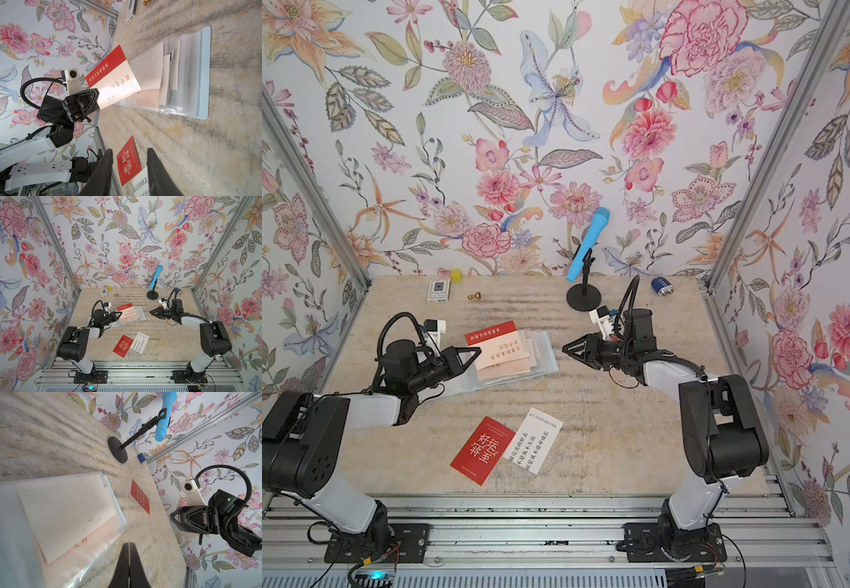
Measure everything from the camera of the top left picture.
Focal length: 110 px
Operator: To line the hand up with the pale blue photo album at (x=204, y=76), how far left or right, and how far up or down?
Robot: 12.1 cm to the right and 3.2 cm up, roughly.
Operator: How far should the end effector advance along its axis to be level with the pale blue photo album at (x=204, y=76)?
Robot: About 11.0 cm.
